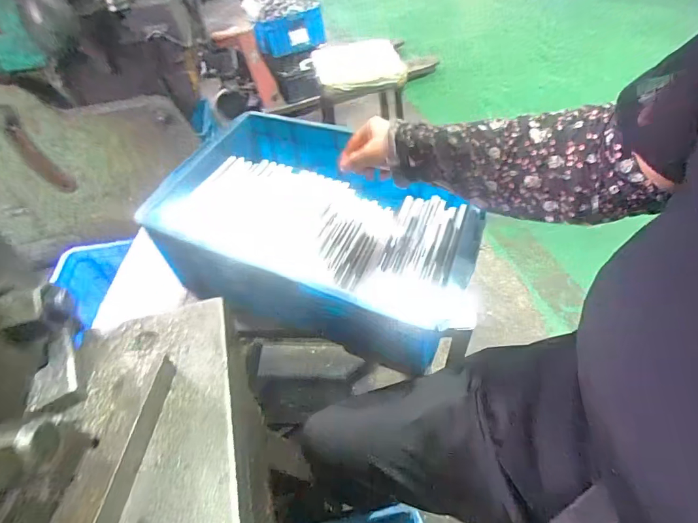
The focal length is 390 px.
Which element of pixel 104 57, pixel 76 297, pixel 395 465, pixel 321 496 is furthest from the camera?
pixel 104 57

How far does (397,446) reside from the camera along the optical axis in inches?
17.55

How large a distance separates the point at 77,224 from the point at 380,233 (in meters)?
1.35

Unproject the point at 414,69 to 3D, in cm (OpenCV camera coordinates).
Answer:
(37.9, -111.9, 226.9)

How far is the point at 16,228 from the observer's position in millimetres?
1347

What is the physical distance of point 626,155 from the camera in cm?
32.4

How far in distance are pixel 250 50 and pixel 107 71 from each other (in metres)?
0.97

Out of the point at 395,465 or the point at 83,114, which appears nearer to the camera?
the point at 395,465

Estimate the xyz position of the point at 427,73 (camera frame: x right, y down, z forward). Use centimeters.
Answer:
(46.9, -111.8, 231.5)

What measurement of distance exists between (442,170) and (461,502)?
14.05 inches

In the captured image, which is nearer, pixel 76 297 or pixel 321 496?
pixel 321 496

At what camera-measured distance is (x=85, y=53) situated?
1.09m

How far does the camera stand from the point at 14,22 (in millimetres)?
1005

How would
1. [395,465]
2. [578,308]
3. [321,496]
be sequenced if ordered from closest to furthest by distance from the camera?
[395,465] < [321,496] < [578,308]

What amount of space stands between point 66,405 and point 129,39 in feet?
3.81

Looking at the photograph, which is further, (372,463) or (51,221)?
(51,221)

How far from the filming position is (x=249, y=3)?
201.6 cm

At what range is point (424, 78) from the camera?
2311 millimetres

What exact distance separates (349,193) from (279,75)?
1.69m

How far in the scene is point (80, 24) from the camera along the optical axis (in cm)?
103.6

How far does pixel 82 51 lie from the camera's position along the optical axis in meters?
1.09

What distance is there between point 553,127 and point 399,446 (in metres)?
0.37

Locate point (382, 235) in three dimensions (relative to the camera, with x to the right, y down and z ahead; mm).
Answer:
(52, -40, 596)
